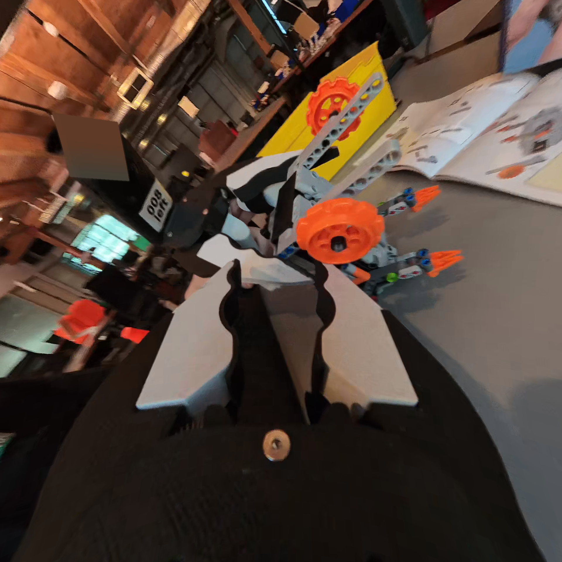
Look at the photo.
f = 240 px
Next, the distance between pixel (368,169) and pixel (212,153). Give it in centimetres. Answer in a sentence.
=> Between pixel (368,169) and pixel (212,153), the distance is 290.1 centimetres.
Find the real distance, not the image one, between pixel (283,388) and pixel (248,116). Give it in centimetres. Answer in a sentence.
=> Pixel (283,388) and pixel (248,116) sit about 250.8 centimetres from each other.
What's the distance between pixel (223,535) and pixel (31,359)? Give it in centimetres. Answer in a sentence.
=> A straight line from pixel (223,535) to pixel (31,359) would be 478.8 centimetres long.
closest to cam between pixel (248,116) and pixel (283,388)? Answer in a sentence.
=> In the comparison between pixel (248,116) and pixel (283,388), the closer to the camera is pixel (283,388).
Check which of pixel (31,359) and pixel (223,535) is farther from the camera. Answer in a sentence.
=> Between pixel (31,359) and pixel (223,535), the object deeper in the scene is pixel (31,359).
